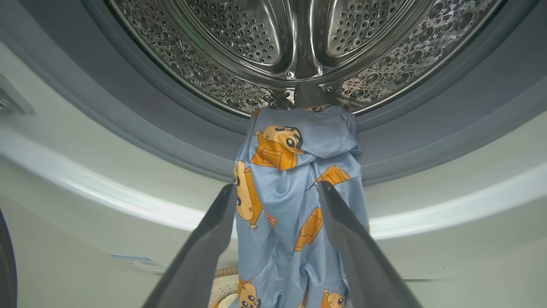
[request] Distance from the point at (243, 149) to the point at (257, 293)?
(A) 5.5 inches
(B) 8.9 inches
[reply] (A) 5.5 inches
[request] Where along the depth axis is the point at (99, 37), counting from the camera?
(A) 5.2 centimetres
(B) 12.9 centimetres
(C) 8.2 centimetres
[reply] (B) 12.9 centimetres
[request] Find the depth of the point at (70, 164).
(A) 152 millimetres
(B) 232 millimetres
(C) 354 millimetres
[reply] (A) 152 millimetres
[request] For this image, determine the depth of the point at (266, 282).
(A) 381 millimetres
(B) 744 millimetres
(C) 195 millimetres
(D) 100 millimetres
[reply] (C) 195 millimetres
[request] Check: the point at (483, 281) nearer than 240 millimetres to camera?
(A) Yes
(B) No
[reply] (B) No
